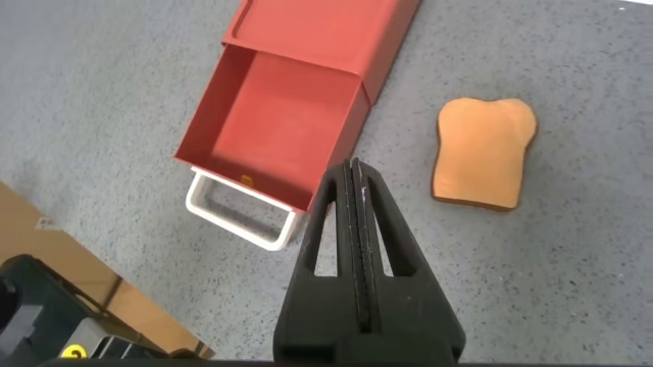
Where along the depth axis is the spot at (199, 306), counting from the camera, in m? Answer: 0.42m
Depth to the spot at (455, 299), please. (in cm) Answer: 33cm
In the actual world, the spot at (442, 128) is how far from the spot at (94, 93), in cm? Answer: 59cm
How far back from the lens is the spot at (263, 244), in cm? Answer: 37cm
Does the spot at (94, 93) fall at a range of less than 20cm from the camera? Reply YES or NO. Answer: NO
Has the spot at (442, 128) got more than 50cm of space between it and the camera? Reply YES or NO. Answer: NO
